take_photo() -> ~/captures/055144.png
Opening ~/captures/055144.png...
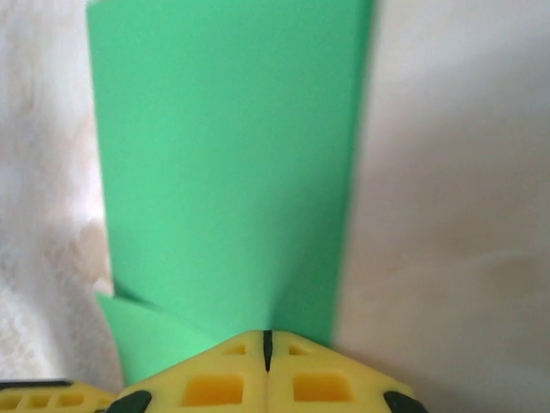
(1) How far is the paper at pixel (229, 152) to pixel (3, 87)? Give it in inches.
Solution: ~6.7 inches
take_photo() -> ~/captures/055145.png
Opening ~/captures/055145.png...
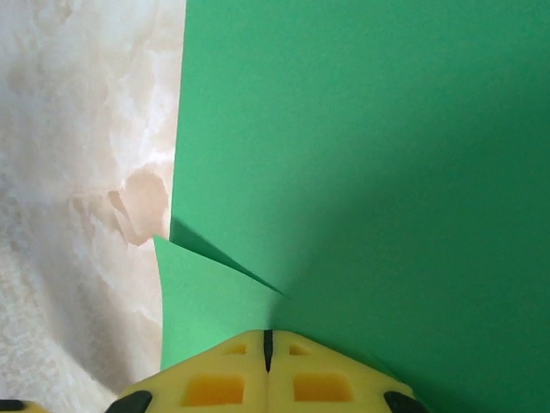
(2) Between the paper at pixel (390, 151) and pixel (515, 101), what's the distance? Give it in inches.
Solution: ~0.8 inches
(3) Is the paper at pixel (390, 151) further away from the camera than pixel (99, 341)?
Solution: No
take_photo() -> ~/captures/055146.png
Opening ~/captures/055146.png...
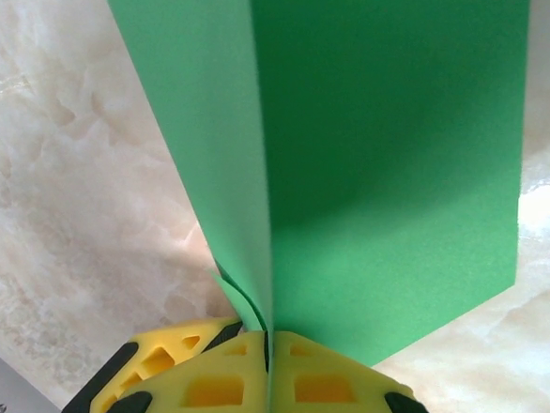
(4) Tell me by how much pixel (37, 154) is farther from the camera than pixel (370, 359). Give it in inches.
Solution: ~1.1 inches
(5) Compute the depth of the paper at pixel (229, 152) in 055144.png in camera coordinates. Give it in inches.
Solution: ~3.6 inches
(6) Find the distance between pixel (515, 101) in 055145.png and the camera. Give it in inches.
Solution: ~2.1 inches
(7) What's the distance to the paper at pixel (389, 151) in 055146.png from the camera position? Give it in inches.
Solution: ~3.4 inches
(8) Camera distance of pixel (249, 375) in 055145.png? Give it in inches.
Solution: ~2.7 inches
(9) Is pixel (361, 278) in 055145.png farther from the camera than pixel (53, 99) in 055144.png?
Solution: No
